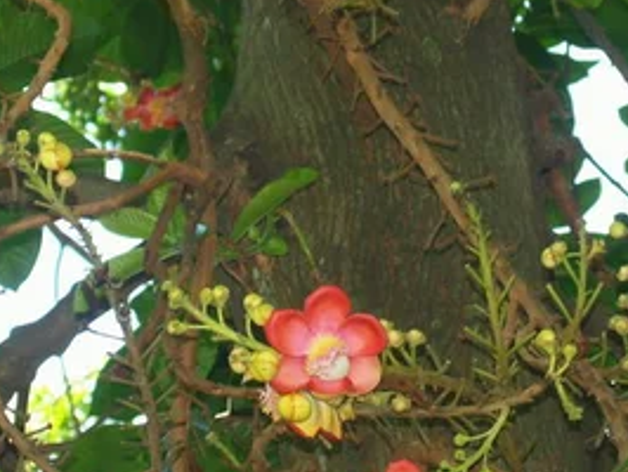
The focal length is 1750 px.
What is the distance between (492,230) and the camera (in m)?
1.46

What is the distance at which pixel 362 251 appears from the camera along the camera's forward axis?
1.46 meters

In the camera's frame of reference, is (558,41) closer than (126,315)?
No

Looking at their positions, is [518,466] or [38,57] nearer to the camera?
[518,466]

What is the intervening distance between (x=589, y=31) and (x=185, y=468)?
917 mm

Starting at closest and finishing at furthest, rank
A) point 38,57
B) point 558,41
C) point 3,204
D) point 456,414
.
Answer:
point 456,414 < point 3,204 < point 38,57 < point 558,41

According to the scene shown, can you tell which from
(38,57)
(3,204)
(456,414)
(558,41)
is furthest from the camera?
(558,41)

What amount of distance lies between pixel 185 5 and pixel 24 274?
1.51 feet

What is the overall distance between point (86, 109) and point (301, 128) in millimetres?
2229

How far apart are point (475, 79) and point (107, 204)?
1.29ft

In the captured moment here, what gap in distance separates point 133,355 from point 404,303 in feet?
0.92

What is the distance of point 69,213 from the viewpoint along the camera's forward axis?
47.0 inches

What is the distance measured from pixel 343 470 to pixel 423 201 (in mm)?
235

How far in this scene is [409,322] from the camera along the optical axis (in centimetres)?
144

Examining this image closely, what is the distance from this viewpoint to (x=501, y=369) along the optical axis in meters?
1.16

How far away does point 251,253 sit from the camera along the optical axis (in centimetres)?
147

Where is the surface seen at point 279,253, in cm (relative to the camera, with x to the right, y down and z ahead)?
(-3, 1, 148)

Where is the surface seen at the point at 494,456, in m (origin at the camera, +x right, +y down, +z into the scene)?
(0.14, 0.17, 1.35)

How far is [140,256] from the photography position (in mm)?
1637

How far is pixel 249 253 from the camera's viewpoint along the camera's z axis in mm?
1473

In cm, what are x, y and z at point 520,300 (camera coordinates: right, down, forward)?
(14, 4, 119)

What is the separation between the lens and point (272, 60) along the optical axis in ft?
5.24

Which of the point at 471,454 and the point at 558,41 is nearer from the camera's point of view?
the point at 471,454
